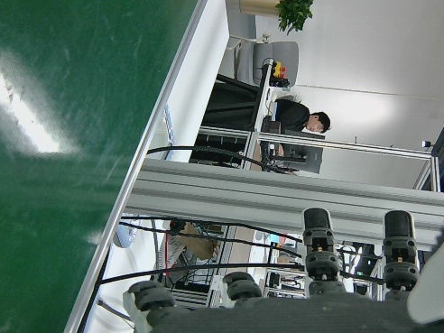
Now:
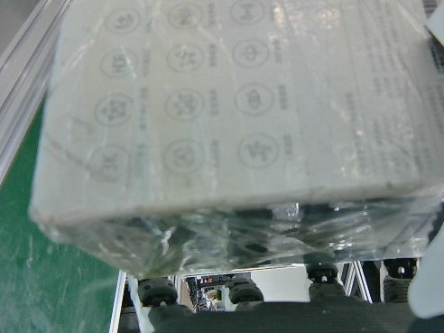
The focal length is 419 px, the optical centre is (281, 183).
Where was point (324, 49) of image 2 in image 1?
out of view
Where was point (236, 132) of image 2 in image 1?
out of view
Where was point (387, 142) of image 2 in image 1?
out of view
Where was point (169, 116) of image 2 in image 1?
out of view
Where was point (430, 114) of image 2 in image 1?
out of view
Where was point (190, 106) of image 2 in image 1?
out of view
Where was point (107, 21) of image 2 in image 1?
out of view
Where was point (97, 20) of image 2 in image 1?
out of view
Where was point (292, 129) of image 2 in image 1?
out of view
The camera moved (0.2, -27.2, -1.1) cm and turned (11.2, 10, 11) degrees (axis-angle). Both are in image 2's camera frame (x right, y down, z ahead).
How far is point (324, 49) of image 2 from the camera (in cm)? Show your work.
Match in image 1: out of view, so can't triangulate
Depth by eye ≈ 12.4 cm
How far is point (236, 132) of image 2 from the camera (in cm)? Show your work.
Match in image 1: out of view, so can't triangulate
Depth by eye ≈ 11.3 cm
